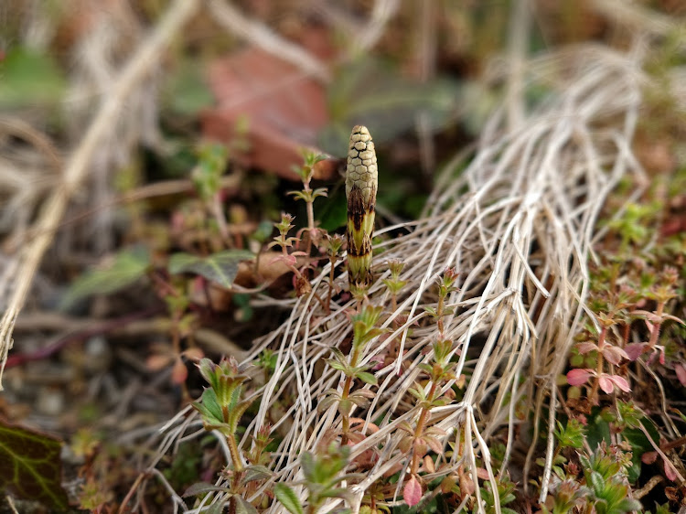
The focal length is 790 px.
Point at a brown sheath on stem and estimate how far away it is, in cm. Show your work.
Position in the image: (360, 206)
Edges: (359, 288), (360, 125)
Apparent size = √((360 − 359)² + (288 − 125)²) = 163 px
Actual size ≈ 4.3 cm
Distance = focal length × actual size / apparent size = 790 × 4.3 / 163 = 20.8 cm
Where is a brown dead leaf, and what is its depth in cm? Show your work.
Position in the image: (265, 109)
Edges: (218, 60), (326, 170)
Apparent size = √((326 − 218)² + (170 − 60)²) = 154 px
Actual size ≈ 7.2 cm
Distance = focal length × actual size / apparent size = 790 × 7.2 / 154 = 36.9 cm
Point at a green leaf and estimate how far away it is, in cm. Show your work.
Position in the image: (109, 276)
Edges: (59, 305), (149, 255)
Apparent size = √((149 − 59)² + (305 − 255)²) = 103 px
Actual size ≈ 3.7 cm
Distance = focal length × actual size / apparent size = 790 × 3.7 / 103 = 28.4 cm
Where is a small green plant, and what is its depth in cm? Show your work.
Position in the image: (353, 368)
Edges: (342, 443), (369, 305)
Apparent size = √((369 − 342)² + (443 − 305)²) = 141 px
Actual size ≈ 3.5 cm
Distance = focal length × actual size / apparent size = 790 × 3.5 / 141 = 19.6 cm
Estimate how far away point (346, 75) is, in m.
0.37
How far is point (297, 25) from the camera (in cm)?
42.1
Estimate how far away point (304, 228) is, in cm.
23.1
